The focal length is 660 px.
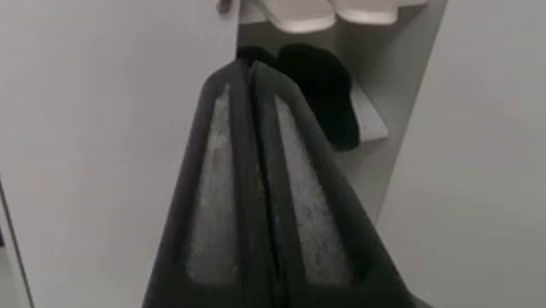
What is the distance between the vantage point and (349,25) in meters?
0.937

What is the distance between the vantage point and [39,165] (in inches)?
24.19

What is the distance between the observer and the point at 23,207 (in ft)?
2.122

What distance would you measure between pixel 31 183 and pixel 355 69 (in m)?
0.501

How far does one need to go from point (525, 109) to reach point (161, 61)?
1.224 ft

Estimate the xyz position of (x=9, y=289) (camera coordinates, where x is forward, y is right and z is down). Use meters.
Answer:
(1.020, -0.424, 0.216)

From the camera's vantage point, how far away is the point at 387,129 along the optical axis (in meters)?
0.882

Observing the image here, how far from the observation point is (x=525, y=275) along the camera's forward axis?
2.672 ft

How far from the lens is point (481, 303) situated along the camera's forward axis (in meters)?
0.882

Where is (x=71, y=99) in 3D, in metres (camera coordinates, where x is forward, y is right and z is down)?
(0.575, -0.184, -0.050)

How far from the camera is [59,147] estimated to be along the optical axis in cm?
61.0

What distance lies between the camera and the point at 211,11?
565mm

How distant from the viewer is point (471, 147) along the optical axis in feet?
2.489

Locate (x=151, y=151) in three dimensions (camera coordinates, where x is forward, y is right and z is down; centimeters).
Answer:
(65.8, -12.6, -0.4)

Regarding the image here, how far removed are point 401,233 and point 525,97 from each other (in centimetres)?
27.6

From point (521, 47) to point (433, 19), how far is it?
0.343 ft
